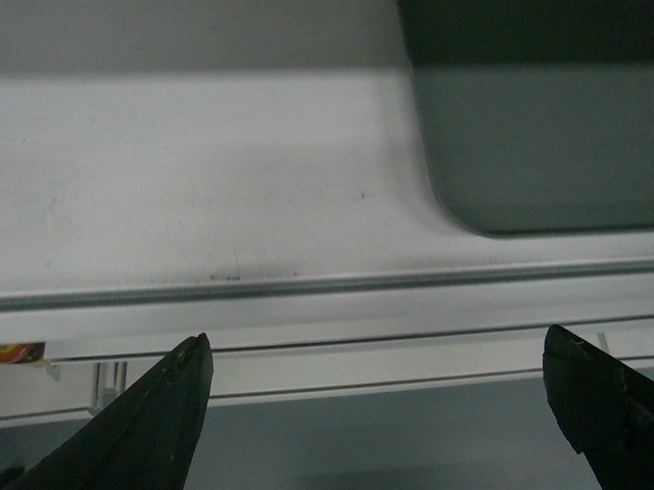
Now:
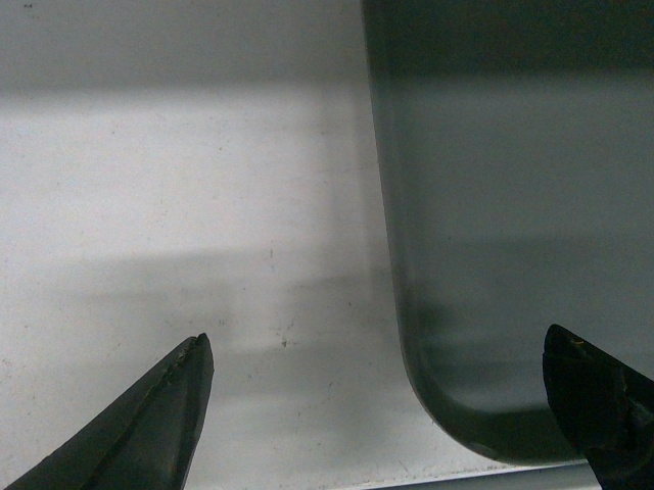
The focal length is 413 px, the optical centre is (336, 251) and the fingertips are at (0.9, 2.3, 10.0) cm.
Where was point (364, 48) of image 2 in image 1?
[403, 45]
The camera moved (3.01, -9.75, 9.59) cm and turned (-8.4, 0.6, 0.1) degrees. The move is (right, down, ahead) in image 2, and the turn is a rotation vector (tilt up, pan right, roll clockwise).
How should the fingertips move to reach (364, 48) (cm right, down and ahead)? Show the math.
In image 1: (403, 45)
Lens distortion: small
Corrected for the turn = (403, 45) rotated by (8.4, -0.6, -0.1) degrees = (404, -37)
Parallax in y = -37 − 48 = -85 px
Pixels from centre = -37 − 251 = -288 px
Depth = (focal length × move down − pixels from centre × move ahead) ÷ parallax = (413 × (-9.75) − (-288) × 9.59) ÷ (-85) = (-4026.75 − (-2761.92)) ÷ (-85) = -1264.83 ÷ (-85) = 14.9 cm
Right of the camera = (x − centre x) × depth ÷ focal length = (364 − 336) × 14.9 ÷ 413 = 1.0 cm
Down from the camera = (y − centre y) × depth ÷ focal length = (48 − 251) × 14.9 ÷ 413 = -7.3 cm
Offset = (right, down, depth) − fingertips = (1.0, -7.3, 14.9) − (0.9, 2.3, 10.0) = (0.1, -9.6, 4.9) cm
If I closed now, would that point be between the fingertips? no
